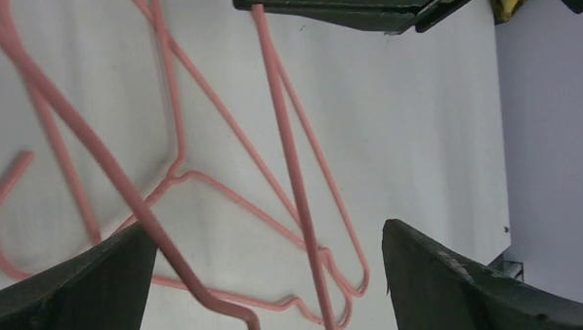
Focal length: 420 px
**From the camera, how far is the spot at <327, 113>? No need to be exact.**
Its depth is about 36 centimetres.

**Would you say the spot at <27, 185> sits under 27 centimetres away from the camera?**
Yes

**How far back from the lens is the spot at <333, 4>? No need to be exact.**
17 centimetres or so.

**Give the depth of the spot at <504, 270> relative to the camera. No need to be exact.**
Maybe 72 centimetres.

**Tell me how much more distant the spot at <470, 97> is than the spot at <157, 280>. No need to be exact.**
Just about 38 centimetres.

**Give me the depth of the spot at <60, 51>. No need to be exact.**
Somewhere near 20 centimetres.

